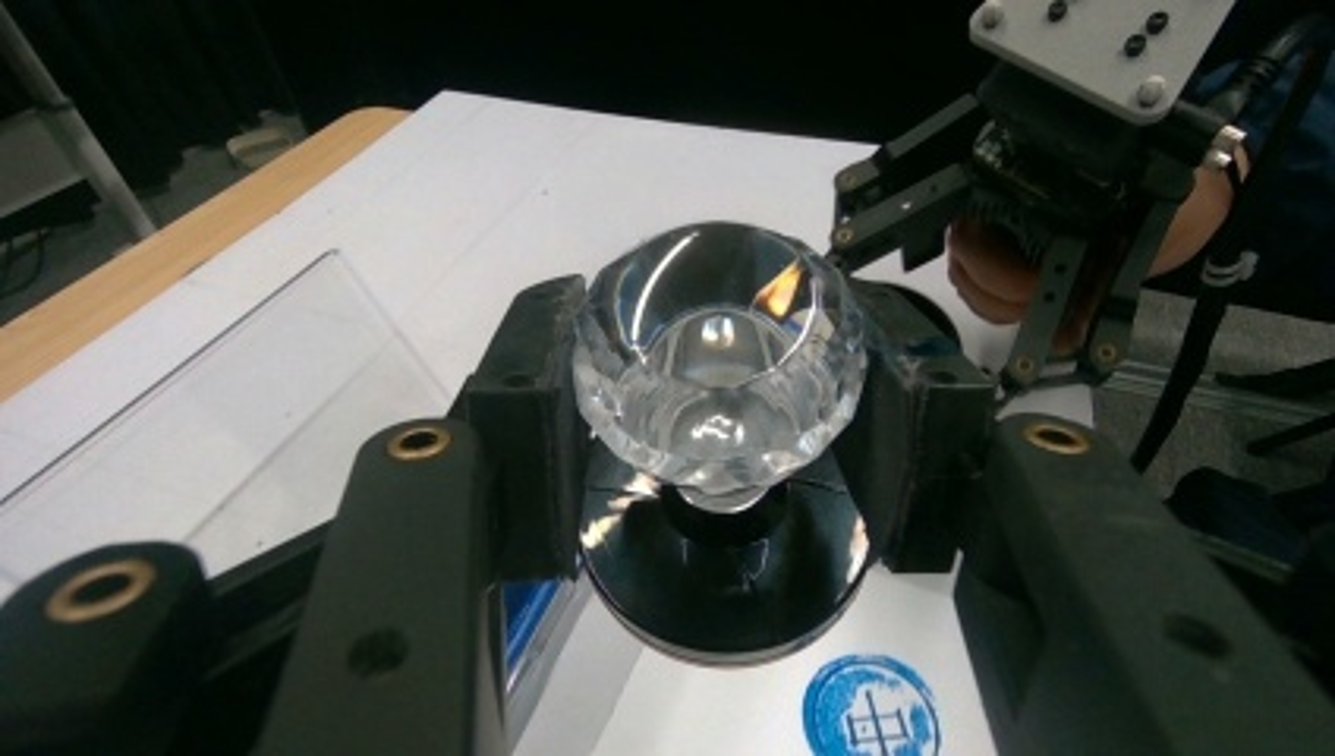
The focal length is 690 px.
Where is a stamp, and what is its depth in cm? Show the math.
Pixel: (870, 707)
Edges: (804, 705), (933, 705)
Span in pixels = 933 - 804 = 129 px
True span ≈ 4.2 cm
Distance = focal length * true span / span in pixels = 690 * 4.2 / 129 = 22.5 cm
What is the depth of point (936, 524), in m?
0.074
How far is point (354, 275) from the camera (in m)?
0.265
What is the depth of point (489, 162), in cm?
49.6
